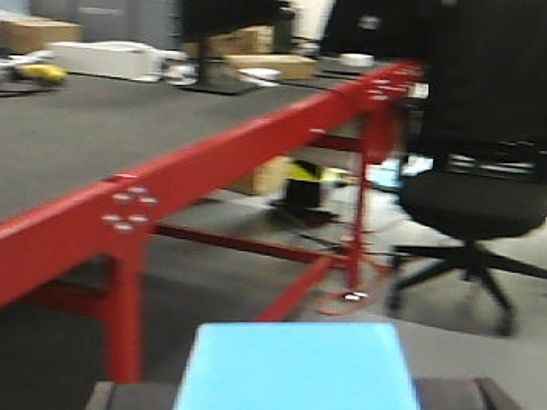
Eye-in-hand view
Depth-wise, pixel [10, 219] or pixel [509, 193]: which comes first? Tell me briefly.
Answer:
Closer: pixel [10, 219]
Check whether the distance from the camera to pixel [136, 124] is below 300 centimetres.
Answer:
Yes
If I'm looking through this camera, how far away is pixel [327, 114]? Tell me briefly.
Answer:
It's roughly 198 centimetres from the lens.
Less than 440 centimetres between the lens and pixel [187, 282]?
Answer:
Yes
